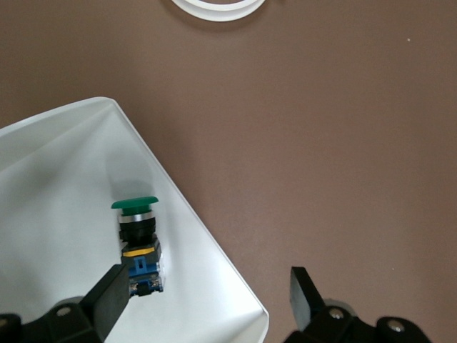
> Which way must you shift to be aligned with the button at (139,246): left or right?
left
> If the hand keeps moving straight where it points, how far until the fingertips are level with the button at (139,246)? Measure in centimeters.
5.8
